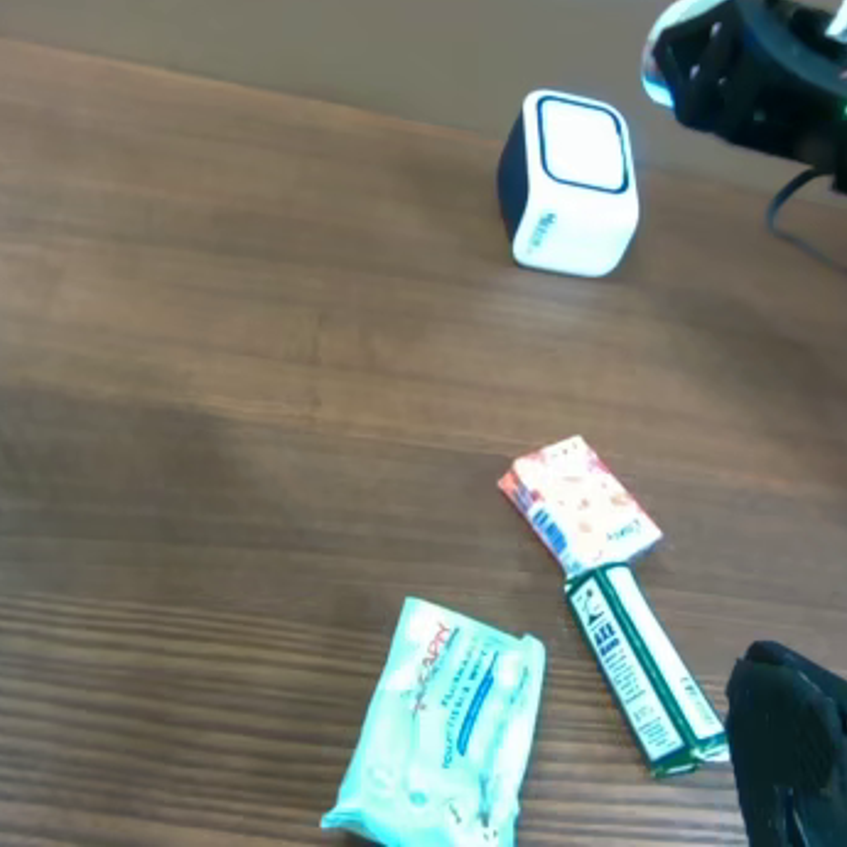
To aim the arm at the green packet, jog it 15.4 cm right and 20.8 cm down.
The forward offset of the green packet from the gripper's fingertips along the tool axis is 19.6 cm.
